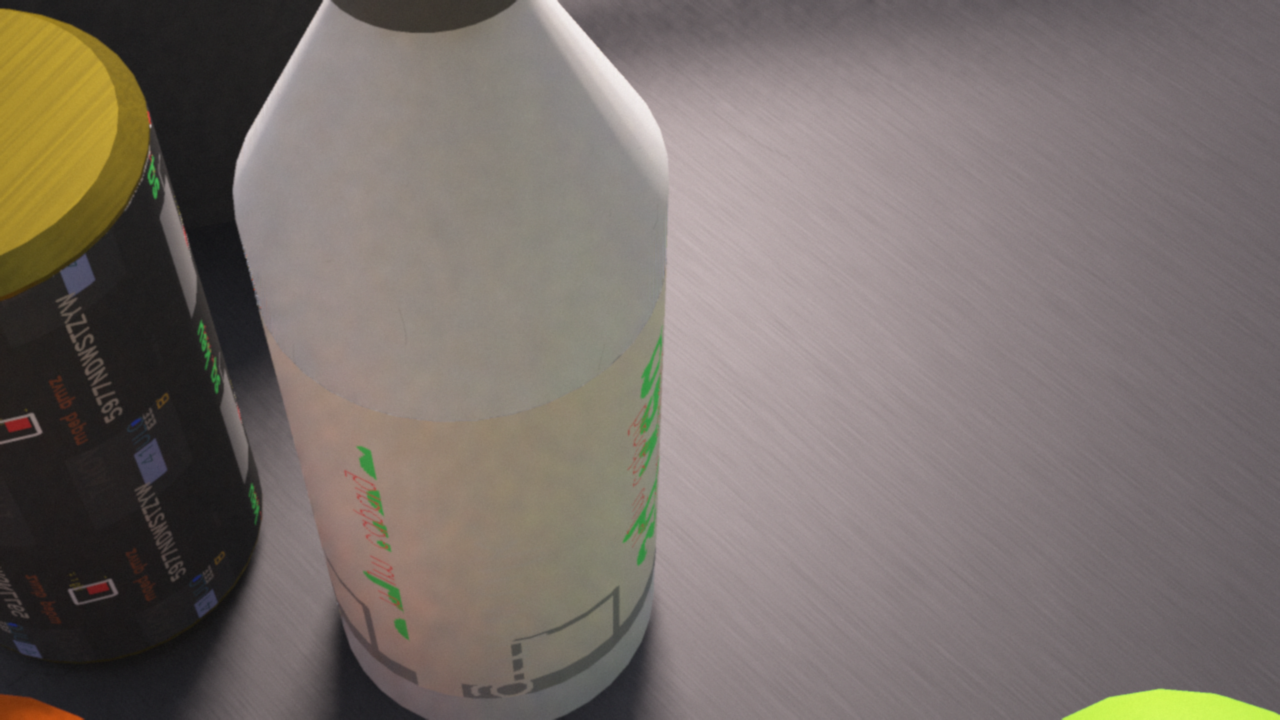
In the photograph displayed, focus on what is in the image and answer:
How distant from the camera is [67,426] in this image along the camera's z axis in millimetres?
295

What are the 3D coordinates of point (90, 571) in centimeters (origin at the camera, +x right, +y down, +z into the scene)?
(-10.1, 3.9, 32.9)

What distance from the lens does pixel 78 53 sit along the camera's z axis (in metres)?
0.290

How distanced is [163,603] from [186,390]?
0.177 feet

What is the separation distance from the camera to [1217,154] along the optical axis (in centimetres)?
44.5

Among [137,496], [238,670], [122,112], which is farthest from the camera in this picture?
[238,670]

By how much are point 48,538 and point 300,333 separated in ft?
0.288

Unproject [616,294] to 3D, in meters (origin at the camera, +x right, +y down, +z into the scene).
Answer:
(-0.003, -0.009, 0.257)

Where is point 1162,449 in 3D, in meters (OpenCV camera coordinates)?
(0.115, 0.020, 0.393)

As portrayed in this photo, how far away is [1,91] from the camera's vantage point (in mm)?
285

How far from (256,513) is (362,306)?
0.135 metres

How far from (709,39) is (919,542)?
0.515ft

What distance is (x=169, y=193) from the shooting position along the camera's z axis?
0.980 ft

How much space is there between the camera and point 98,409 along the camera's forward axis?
0.972ft

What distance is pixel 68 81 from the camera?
11.27 inches

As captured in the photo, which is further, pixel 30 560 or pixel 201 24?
pixel 201 24

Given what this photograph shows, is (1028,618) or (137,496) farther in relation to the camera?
(1028,618)

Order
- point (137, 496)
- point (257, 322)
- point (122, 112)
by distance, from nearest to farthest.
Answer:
point (122, 112)
point (137, 496)
point (257, 322)

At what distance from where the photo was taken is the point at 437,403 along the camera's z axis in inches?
10.22

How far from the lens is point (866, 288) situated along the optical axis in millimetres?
419

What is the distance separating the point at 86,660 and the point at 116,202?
0.390ft

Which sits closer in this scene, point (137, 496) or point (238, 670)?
point (137, 496)
